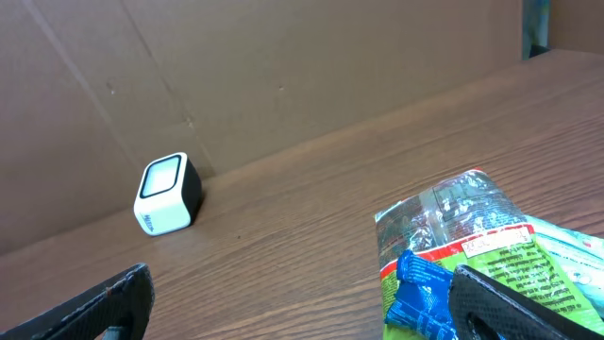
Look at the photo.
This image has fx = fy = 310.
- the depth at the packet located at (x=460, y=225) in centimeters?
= 25.9
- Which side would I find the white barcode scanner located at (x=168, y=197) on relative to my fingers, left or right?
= left
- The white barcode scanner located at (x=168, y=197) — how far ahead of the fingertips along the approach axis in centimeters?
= 34.9
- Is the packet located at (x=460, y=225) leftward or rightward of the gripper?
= right
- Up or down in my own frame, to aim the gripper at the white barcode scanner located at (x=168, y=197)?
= down
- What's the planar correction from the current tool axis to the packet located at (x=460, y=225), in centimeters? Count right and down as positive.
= 13.5, 8.0
